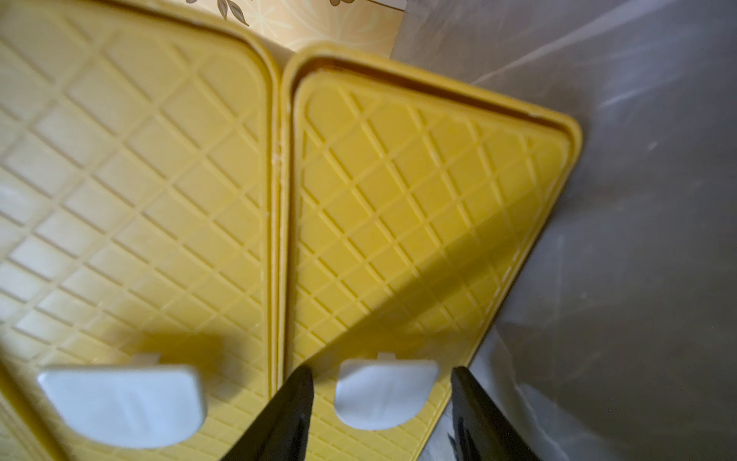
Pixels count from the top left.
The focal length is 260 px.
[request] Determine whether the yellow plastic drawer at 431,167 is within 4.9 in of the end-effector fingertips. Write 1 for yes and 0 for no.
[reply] 1
